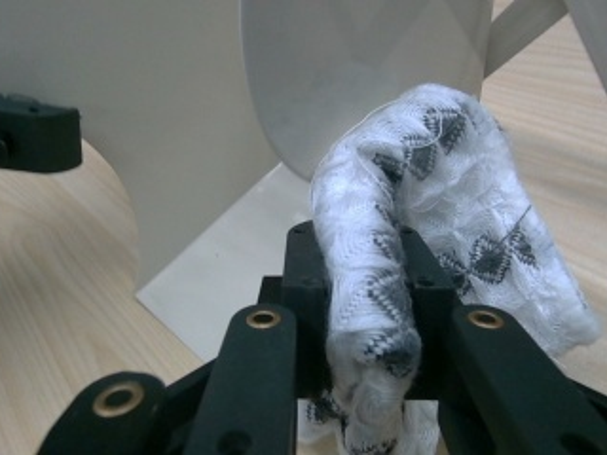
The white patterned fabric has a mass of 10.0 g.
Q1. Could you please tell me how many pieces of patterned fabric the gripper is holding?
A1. The gripper is holding one piece of patterned fabric.

Q2. Check which of the surface at (x=344, y=380) and the surface at (x=143, y=275) is farther from the camera.
A2. The surface at (x=143, y=275)

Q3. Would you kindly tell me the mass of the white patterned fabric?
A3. The white patterned fabric has a mass of 10.0 g.

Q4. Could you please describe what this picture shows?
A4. A dark gripper is holding a piece of white, knitted-looking fabric with a dark grey pattern above a light wood-grain surface, with smooth pale grey shapes behind it.

Q5. What distance separates the surface at (x=344, y=182) from the camera in millimetres? Roughly is fine.
A5. 87 mm

Q6. How far does the white knitted sock at (x=442, y=181) lie from the point of view of this shot in millimetres? Roughly is fine.
A6. 97 mm

